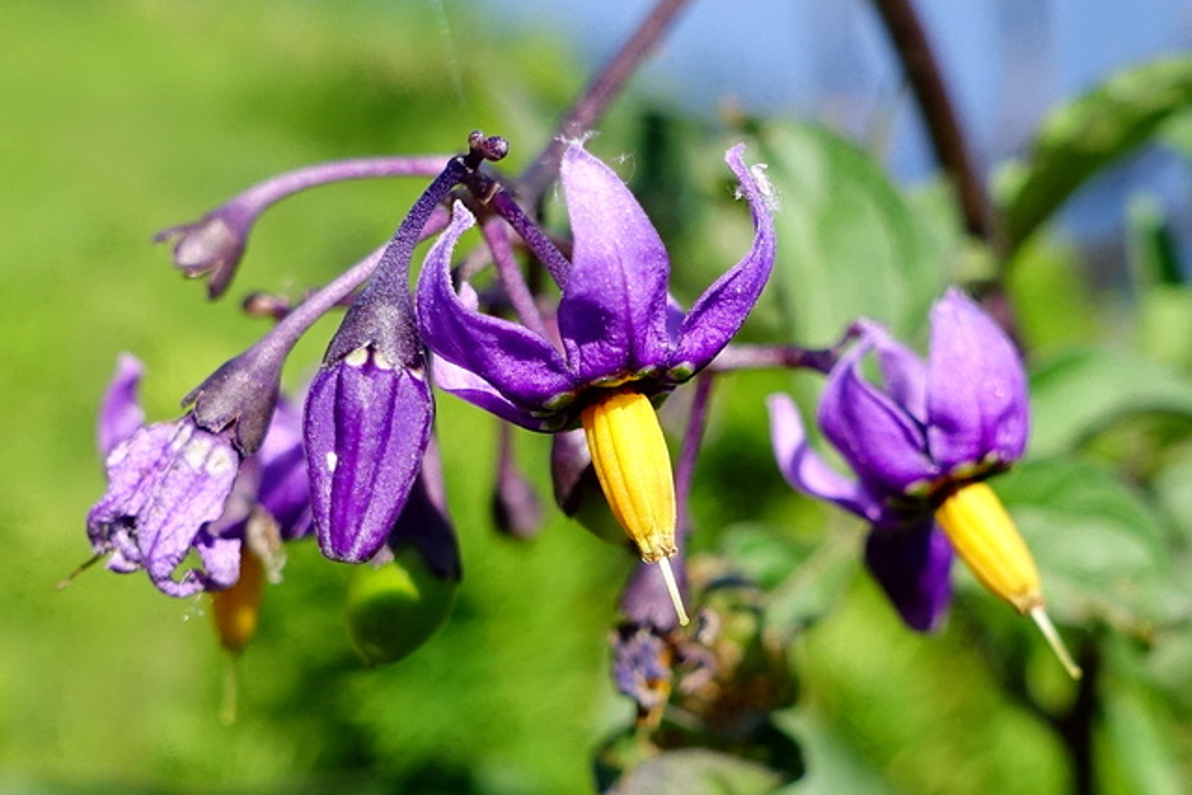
How far should the jaws open to grab the nightshade flower near 600,341? A rough figure will do. Answer in a sentence.

I'd estimate 1 centimeter.

What's the 3D distance the flower stem near 338,175 to the nightshade flower near 600,341? A rough figure will do. Answer in a sentence.

It's about 2 centimeters.

the depth at the flower petal near 609,274? A rough figure will do. Answer in a sentence.

The camera is 7 centimeters from the flower petal near 609,274.

